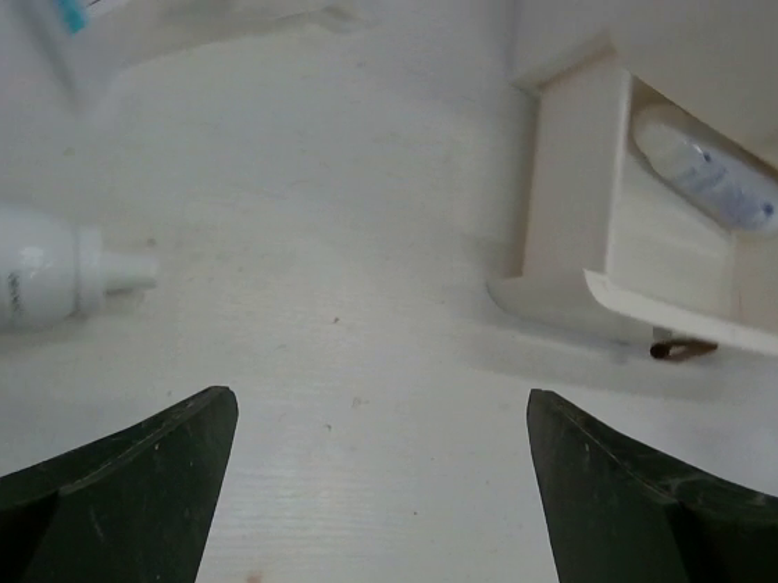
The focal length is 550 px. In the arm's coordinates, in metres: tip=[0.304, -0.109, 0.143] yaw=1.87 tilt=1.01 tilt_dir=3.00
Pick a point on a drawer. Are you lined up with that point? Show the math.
Drawer: pixel (756, 68)
Spot straight below the gripper: (236, 371)
Error right in the picture ≈ 0.203 m
Error up in the picture ≈ 0.142 m
Picture right, in the arm's axes = (cos(yaw), sin(yaw)) = (cos(1.87), sin(1.87)) = (-0.295, 0.956)
Picture up, in the arm's axes = (-sin(yaw), cos(yaw)) = (-0.956, -0.295)
Move = error right × picture right + error up × picture up = 0.203 × (-0.295, 0.956) + 0.142 × (-0.956, -0.295) = (-0.196, 0.152) m
Target = tip + move = (0.304, -0.109) + (-0.196, 0.152) = (0.108, 0.043) m
Length of the move = √((-0.196)² + 0.152²) = 0.248 m
Lined up (within 0.02 m)? 0.248 ≥ 0.02, so no
